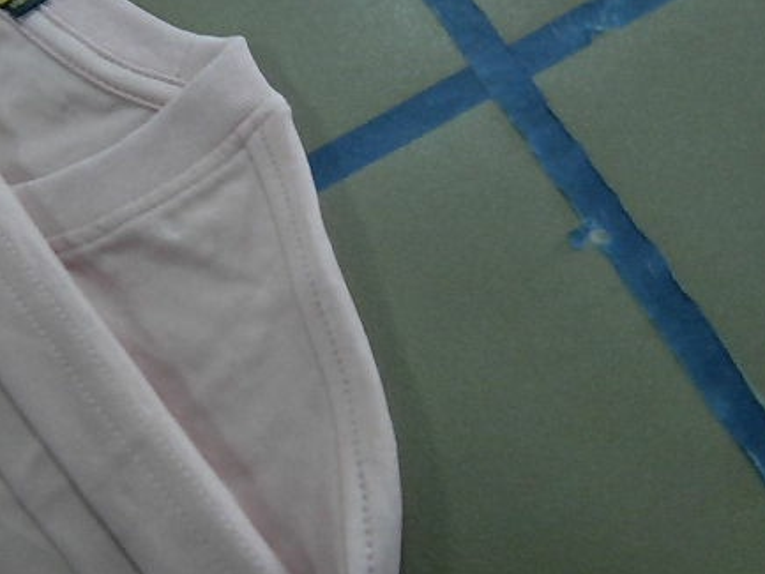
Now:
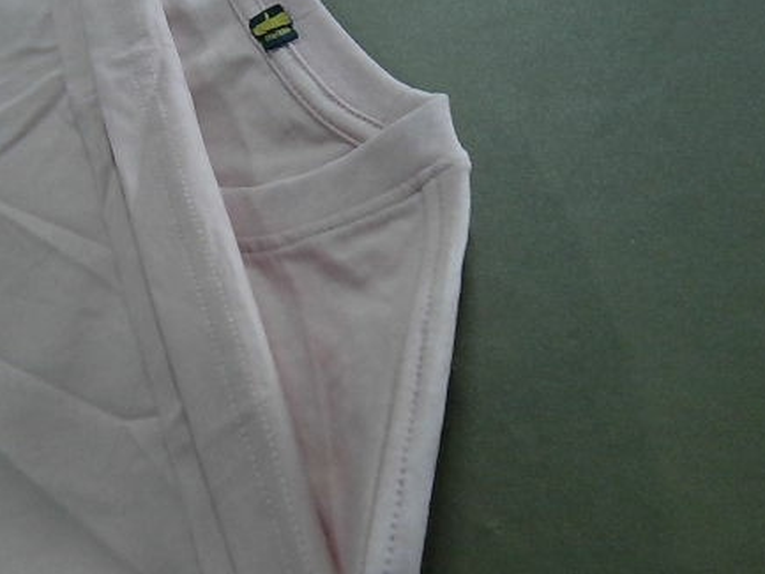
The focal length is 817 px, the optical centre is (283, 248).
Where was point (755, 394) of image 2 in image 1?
out of view
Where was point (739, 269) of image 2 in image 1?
out of view
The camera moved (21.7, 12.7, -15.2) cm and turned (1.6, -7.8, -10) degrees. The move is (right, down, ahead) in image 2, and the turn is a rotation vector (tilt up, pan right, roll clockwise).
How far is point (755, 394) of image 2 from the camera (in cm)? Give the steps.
Same point in image 1: out of view, so can't triangulate
Depth ≈ 18.8 cm
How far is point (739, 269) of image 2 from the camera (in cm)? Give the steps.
Same point in image 1: out of view, so can't triangulate
Depth ≈ 19.9 cm
